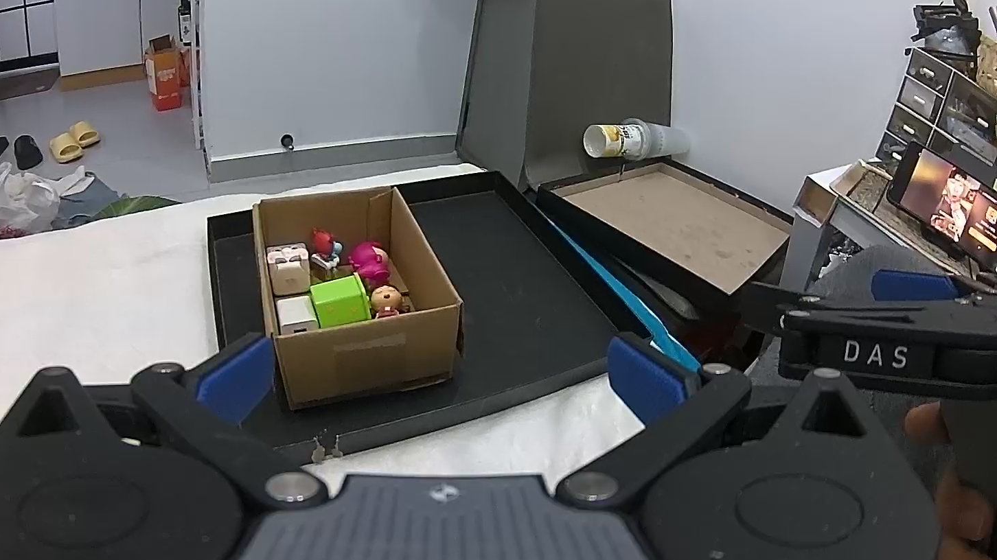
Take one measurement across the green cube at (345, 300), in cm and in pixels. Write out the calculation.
Real span ≈ 5.2 cm
Endpoints: (314, 308), (367, 295)
Span in the image = √((367 − 314)² + (308 − 295)²) = 55 px
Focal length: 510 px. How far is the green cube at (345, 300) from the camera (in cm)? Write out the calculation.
Distance from the camera = focal length × real span / span in the image = 510 × 5.2 / 55 = 48.2 cm
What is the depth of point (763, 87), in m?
0.850
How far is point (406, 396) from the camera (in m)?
0.439
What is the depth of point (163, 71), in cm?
192.0
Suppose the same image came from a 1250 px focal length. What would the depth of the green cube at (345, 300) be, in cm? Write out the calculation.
Distance from the camera = focal length × real span / span in the image = 1250 × 5.2 / 55 = 118.2 cm
